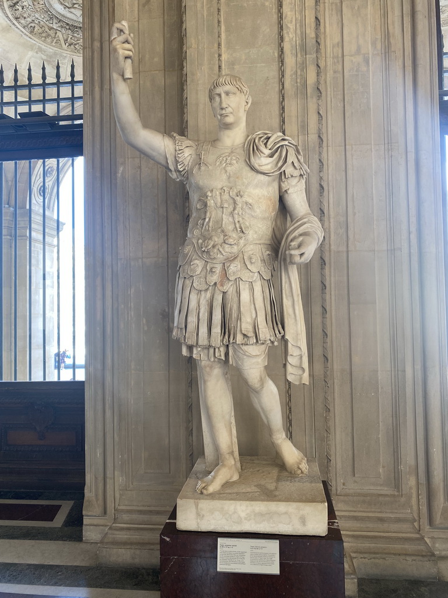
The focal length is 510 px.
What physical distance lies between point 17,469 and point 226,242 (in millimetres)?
3704

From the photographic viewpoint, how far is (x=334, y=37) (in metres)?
3.71

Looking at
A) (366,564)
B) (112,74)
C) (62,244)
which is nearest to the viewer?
(112,74)

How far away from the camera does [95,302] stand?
3.92 metres

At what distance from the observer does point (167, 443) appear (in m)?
3.80

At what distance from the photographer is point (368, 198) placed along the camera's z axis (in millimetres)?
3639

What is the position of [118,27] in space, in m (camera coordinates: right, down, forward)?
(-0.56, -1.44, 2.70)

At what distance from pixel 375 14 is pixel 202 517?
3.57 meters

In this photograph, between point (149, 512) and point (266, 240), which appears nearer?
point (266, 240)

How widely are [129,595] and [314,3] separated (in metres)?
4.18

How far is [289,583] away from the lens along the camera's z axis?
2.42m

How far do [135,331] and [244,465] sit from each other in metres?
1.33

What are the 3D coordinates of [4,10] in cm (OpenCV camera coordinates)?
(-343, -450, 795)

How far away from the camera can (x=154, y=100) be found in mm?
3896

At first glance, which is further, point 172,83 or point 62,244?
point 62,244

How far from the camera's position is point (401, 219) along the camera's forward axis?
3602 millimetres

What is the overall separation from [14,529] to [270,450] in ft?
7.17

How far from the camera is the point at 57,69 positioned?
508cm

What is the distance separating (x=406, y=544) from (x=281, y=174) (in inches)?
101

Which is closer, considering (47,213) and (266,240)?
(266,240)

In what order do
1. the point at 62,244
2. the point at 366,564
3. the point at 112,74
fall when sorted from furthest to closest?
1. the point at 62,244
2. the point at 366,564
3. the point at 112,74

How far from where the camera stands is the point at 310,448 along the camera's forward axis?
3613 millimetres

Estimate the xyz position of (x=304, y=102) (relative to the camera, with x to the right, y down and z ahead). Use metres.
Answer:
(0.58, -1.41, 3.65)
